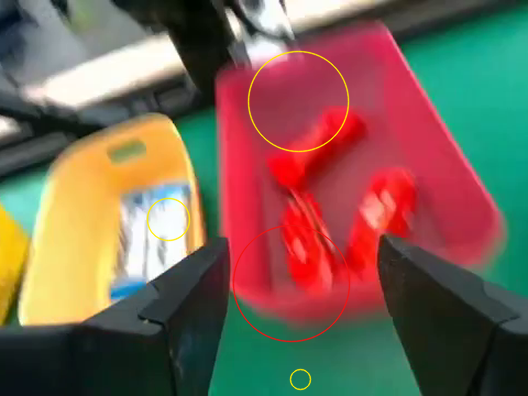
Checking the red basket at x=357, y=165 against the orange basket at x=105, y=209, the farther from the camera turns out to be the orange basket.
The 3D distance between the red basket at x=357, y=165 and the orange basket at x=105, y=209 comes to 21.2 centimeters.
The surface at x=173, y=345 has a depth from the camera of 6.1 centimeters.
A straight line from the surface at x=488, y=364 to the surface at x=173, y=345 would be 5.4 centimeters long.
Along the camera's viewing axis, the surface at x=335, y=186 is 26.2 centimeters out.
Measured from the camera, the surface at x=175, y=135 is 28.5 centimeters away.
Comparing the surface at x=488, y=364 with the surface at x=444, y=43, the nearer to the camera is the surface at x=488, y=364.
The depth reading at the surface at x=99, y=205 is 30.4 centimeters.
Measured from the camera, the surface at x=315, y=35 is 36.1 centimeters away.
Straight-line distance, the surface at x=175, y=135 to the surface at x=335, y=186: 13.2 centimeters.
